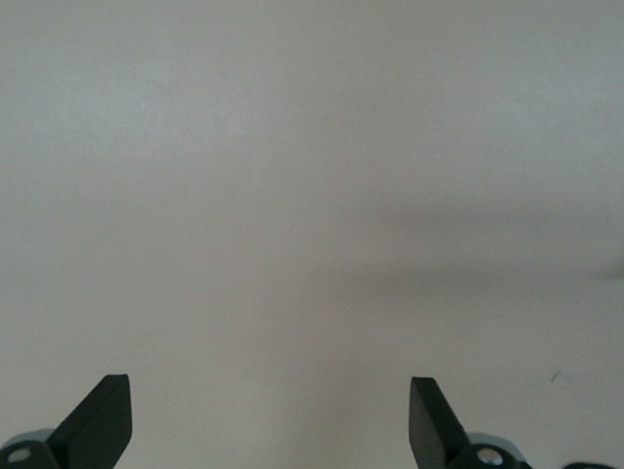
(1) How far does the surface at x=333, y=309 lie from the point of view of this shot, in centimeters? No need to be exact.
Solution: 64
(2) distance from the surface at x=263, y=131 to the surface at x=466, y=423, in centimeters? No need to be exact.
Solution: 49
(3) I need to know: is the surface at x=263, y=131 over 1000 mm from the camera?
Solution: no
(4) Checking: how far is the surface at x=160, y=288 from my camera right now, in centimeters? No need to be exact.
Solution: 63
